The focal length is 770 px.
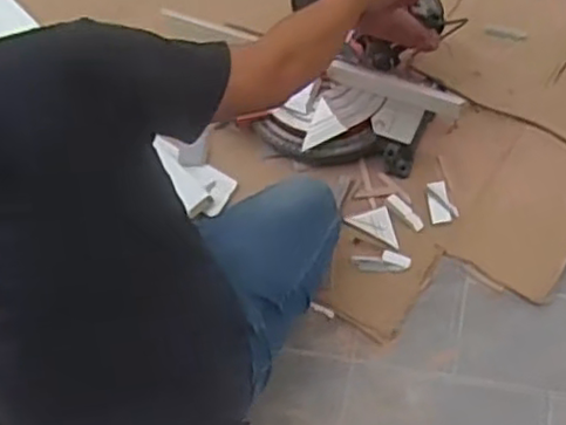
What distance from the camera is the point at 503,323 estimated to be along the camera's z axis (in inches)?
57.86

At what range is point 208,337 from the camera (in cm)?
117.0

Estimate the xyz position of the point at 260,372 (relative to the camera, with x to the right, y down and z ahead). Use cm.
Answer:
(-3.5, 25.5, 122.9)

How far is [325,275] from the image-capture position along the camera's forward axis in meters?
1.567

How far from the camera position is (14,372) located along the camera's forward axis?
107.4 cm

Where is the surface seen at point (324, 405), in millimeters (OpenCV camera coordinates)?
(75, 357, 1413)

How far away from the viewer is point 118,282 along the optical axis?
110.5 centimetres

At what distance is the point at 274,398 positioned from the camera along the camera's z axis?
4.645 ft

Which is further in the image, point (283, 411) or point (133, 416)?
point (283, 411)

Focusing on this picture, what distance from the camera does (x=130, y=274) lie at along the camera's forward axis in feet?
3.642

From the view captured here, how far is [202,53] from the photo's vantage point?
3.509 feet

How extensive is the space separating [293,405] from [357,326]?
20.5 centimetres

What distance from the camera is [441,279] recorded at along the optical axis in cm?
151.1

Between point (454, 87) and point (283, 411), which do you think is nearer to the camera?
point (283, 411)

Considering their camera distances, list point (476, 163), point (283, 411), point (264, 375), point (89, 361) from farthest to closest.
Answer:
point (476, 163), point (283, 411), point (264, 375), point (89, 361)

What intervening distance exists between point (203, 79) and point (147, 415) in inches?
19.73

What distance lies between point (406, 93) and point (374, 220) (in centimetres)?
28.3

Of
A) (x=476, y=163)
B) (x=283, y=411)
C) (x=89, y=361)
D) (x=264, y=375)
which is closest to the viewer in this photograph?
(x=89, y=361)

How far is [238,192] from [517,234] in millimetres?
600

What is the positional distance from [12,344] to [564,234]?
101.8cm

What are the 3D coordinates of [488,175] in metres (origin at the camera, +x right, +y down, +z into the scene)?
(0.421, -0.078, 1.562)

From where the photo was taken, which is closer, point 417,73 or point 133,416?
point 133,416

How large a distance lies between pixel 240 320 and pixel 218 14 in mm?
1006
